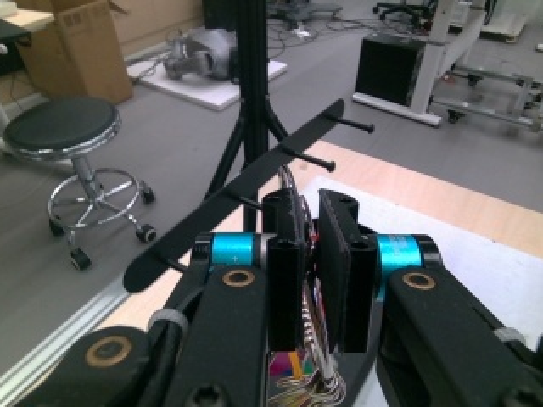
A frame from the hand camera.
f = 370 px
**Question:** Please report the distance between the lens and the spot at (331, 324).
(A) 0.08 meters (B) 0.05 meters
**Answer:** (A)

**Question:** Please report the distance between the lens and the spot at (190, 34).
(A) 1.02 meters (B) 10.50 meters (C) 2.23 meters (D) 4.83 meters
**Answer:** (C)

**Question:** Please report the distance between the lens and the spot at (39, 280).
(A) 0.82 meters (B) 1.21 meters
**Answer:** (B)

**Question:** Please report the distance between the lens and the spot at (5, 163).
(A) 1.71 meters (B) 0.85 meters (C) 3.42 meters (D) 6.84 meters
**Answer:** (A)

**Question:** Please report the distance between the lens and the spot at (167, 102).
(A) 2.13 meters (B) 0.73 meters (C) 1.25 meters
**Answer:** (A)

